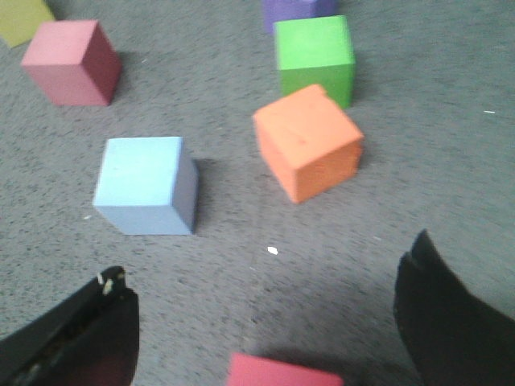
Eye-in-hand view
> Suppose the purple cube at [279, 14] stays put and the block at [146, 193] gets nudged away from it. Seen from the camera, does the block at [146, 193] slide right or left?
left
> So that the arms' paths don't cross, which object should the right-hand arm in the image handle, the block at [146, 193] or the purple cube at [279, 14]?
the purple cube
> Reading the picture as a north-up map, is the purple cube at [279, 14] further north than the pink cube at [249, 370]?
yes
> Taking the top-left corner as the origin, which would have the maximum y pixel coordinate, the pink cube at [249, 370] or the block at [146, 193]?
the pink cube
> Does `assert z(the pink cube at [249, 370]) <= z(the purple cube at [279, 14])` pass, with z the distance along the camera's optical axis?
yes
